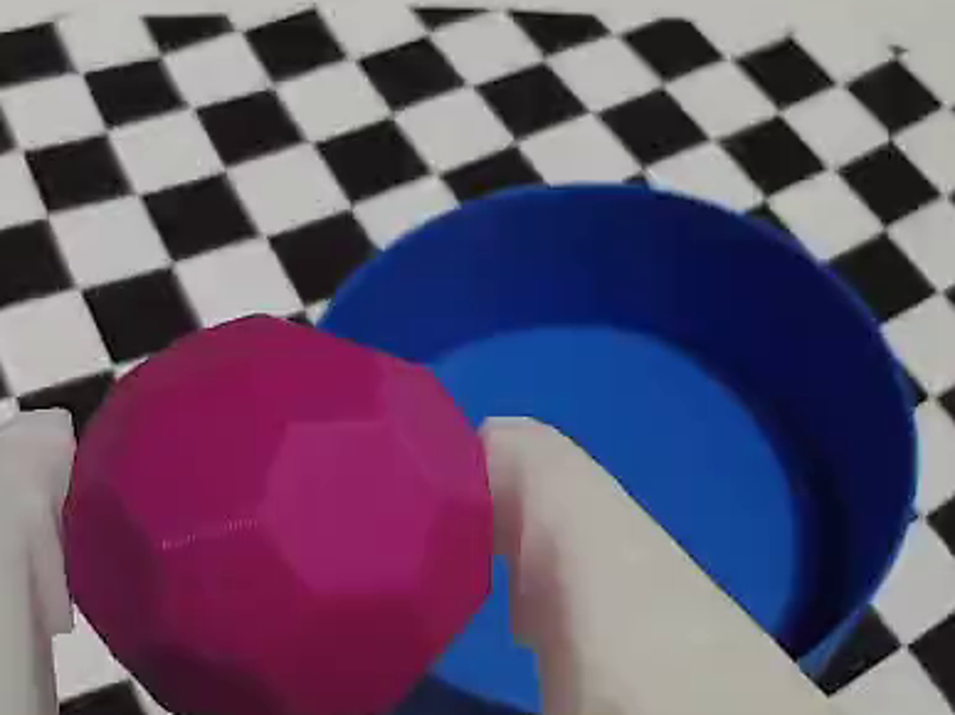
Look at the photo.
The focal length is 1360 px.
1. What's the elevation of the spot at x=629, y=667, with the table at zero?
roughly 5.3 inches
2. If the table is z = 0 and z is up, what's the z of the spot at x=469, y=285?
roughly 0.7 inches
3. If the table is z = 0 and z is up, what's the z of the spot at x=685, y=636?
roughly 5.3 inches
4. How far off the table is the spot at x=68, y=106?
roughly 0.0 inches
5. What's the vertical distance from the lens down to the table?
roughly 8.4 inches
